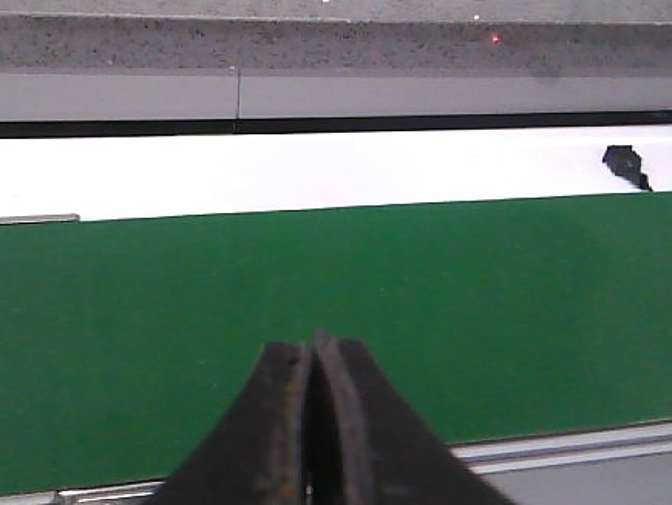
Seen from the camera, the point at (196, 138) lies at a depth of 57.4 centimeters.
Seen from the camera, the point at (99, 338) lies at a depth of 32.9 centimeters.
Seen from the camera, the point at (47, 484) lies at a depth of 27.5 centimeters.
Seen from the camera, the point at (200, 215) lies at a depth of 39.8 centimeters.
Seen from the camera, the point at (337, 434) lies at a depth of 8.7 centimeters.
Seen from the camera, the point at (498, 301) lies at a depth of 37.4 centimeters.
